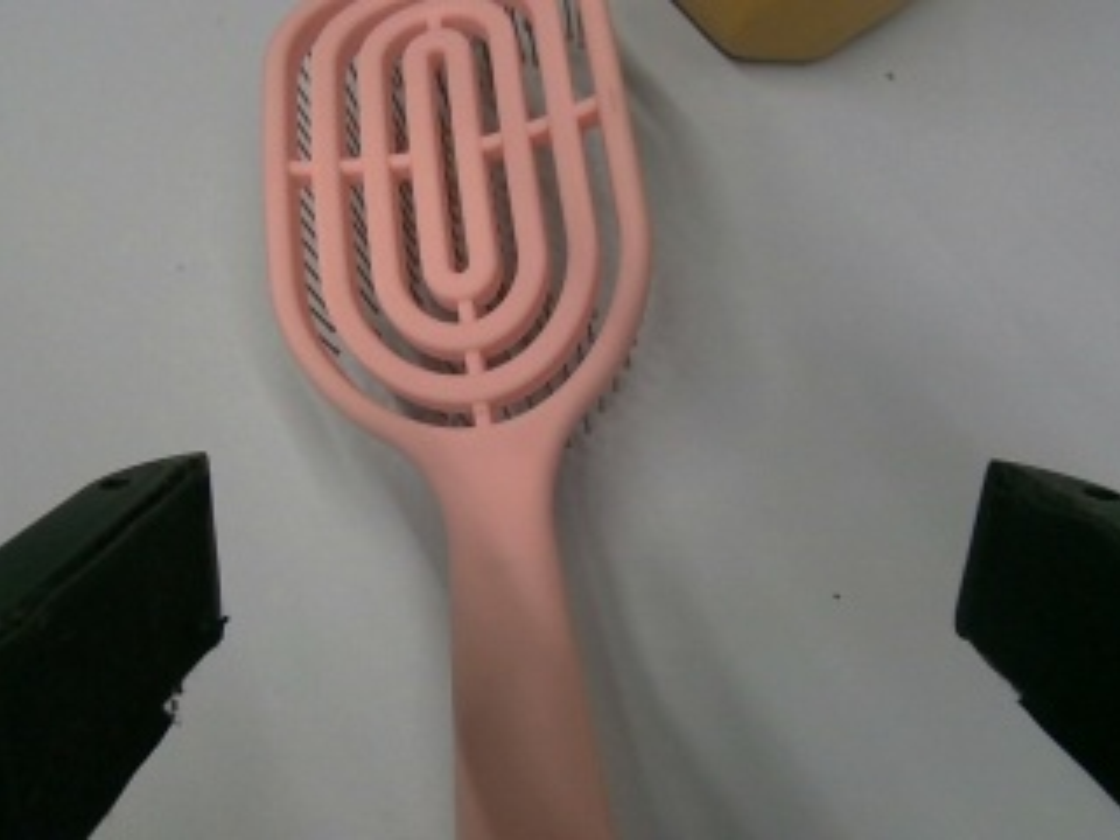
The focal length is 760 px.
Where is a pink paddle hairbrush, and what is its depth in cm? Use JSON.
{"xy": [463, 281], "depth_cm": 14.3}
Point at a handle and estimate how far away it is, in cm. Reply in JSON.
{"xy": [533, 796], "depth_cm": 12.3}
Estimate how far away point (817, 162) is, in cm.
18.1
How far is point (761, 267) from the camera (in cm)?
17.5
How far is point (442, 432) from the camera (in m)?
0.142
